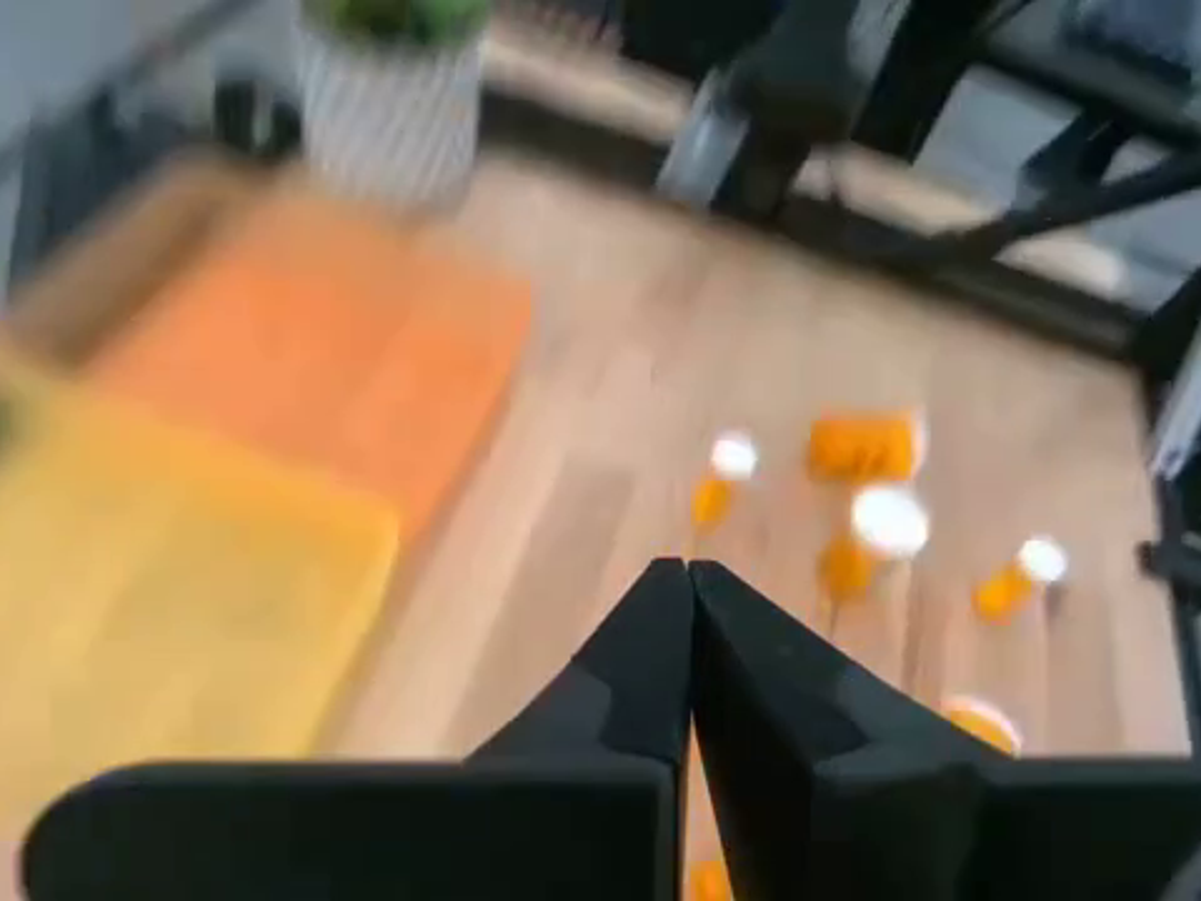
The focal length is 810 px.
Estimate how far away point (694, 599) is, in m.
0.092
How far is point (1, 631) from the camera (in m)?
0.396
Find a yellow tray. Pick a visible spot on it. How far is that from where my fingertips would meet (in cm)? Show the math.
Where the fingertips would meet: at (691, 599), depth: about 11.0 cm
Yellow tray: at (96, 586), depth: about 41.8 cm
Forward = object depth - fingertip depth = 41.8 - 11.0 = 30.8 cm
Right of the fingertips: about -28.1 cm
Down from the fingertips: about 4.8 cm
Total distance = sqrt(forward^2 + right^2 + down^2) = sqrt(30.8^2 + (-28.1)^2 + 4.8^2) = 42.0 cm
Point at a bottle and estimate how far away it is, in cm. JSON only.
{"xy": [1024, 579], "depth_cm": 47.4}
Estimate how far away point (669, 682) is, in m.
0.071
